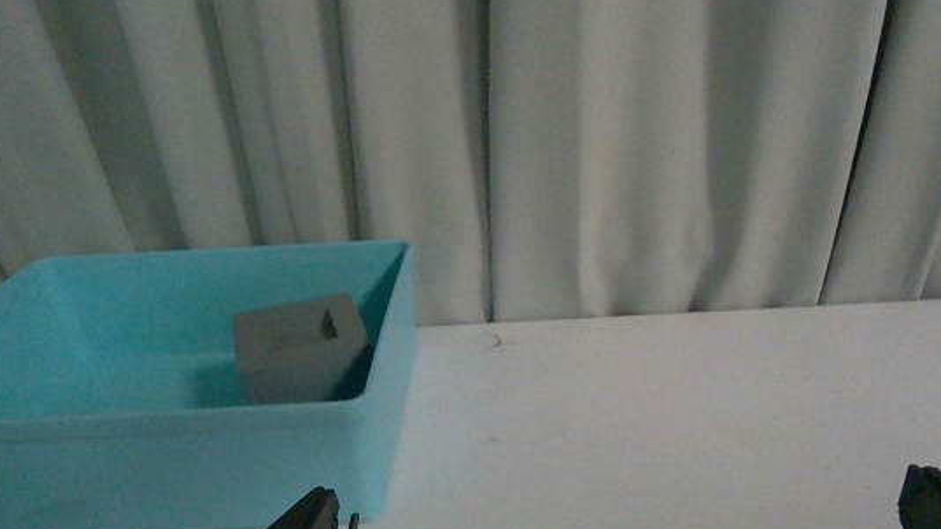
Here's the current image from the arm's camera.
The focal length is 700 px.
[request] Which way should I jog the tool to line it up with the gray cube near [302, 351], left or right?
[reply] Left.
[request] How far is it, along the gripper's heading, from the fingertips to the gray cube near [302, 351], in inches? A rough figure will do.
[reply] Roughly 13 inches.
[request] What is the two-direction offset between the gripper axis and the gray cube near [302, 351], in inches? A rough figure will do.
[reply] Left: 7 inches / down: 7 inches.
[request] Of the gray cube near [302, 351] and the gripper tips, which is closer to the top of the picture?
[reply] The gray cube near [302, 351].
